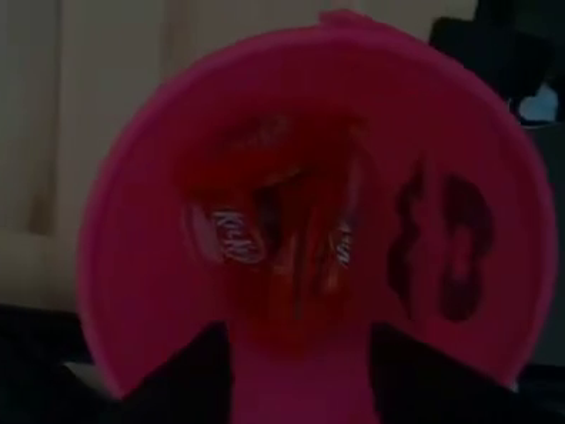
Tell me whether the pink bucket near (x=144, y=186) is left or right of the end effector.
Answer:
left
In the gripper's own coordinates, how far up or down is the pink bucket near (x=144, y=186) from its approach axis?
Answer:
up by 2.5 cm
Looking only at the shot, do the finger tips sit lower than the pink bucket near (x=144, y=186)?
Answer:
yes
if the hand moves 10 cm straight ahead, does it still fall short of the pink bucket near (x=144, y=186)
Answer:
no
